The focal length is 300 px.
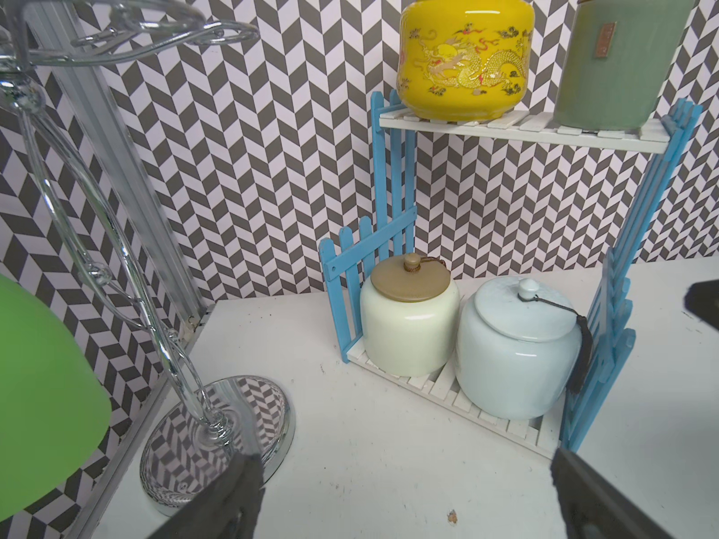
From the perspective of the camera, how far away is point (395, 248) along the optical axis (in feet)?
1.640

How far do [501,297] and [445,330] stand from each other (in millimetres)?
85

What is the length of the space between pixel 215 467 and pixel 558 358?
36.3 centimetres

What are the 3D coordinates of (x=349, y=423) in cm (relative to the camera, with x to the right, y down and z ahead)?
(-1.0, 17.4, 35.4)

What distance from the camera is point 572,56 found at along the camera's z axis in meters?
0.249

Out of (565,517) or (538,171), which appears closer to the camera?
(565,517)

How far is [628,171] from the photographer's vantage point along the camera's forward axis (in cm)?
51.6

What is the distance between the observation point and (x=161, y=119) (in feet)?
1.547

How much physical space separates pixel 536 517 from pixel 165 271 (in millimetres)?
609

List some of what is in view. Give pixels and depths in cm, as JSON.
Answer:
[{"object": "shelf", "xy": [518, 130], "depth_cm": 27.5}]

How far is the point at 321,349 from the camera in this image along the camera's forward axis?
46.1cm

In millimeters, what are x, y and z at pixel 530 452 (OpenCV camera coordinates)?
(188, 188, 303)

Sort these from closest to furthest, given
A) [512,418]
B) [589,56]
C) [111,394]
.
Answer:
[589,56], [512,418], [111,394]

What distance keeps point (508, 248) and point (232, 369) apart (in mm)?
530

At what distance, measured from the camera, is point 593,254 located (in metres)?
0.590

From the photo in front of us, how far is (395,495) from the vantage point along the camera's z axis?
286 mm

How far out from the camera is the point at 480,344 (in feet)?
0.982
